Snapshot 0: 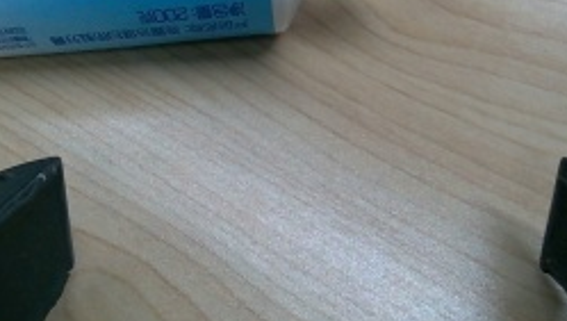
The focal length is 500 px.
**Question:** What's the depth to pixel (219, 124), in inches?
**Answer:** 4.7 inches.

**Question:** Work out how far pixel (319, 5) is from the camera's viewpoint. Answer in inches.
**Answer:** 5.3 inches.

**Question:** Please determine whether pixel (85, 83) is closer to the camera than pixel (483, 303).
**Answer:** No.

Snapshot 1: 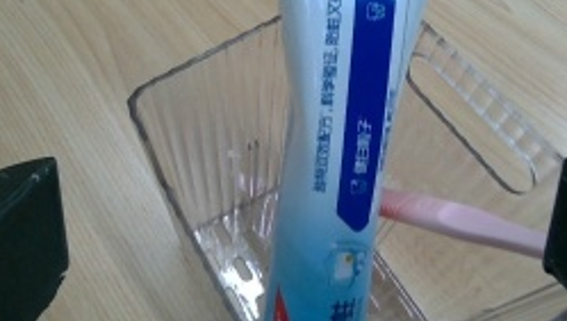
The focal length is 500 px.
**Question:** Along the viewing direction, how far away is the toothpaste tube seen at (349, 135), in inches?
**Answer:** 5.4 inches.

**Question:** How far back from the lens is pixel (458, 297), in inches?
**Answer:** 8.6 inches.

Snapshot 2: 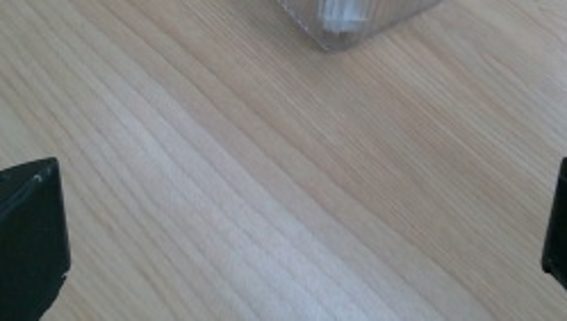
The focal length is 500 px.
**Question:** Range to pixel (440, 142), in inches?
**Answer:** 8.1 inches.

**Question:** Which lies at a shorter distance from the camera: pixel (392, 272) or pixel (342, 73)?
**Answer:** Pixel (392, 272).

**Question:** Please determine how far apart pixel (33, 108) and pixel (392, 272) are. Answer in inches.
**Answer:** 6.3 inches.

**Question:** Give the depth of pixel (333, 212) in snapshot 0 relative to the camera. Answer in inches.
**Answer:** 4.3 inches.

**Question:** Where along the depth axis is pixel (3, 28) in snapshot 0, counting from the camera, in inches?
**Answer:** 4.3 inches.

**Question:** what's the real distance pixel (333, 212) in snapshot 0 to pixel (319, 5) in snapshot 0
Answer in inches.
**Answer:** 2.3 inches.

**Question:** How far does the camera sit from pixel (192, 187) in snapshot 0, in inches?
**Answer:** 4.4 inches.

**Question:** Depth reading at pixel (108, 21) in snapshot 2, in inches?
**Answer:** 9.1 inches.

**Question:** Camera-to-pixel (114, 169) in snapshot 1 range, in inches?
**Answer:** 9.7 inches.

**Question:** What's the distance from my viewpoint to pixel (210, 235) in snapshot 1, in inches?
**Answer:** 9.2 inches.

